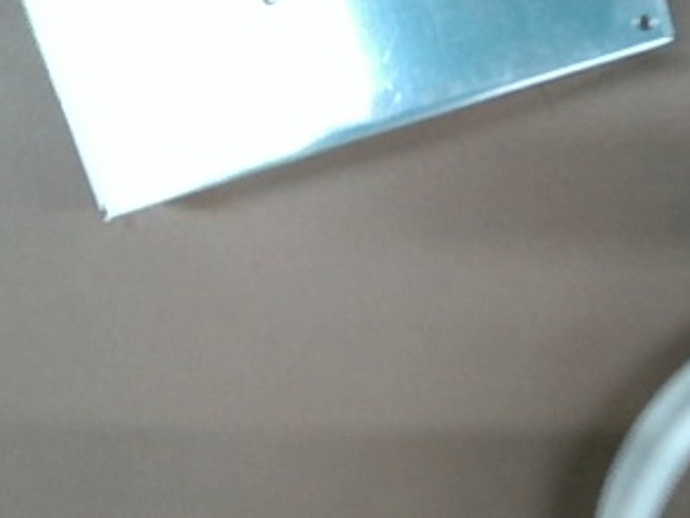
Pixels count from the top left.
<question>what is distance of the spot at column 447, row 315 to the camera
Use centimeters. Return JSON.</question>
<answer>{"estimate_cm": 24.2}</answer>
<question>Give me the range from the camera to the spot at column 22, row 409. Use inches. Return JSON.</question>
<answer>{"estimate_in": 10.2}</answer>
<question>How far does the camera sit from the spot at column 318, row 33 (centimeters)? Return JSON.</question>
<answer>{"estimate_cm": 19.6}</answer>
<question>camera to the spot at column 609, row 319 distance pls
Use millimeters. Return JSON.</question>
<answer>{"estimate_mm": 238}</answer>
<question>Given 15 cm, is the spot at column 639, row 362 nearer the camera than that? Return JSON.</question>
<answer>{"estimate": false}</answer>
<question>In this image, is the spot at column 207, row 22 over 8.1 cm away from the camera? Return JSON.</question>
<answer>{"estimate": true}</answer>
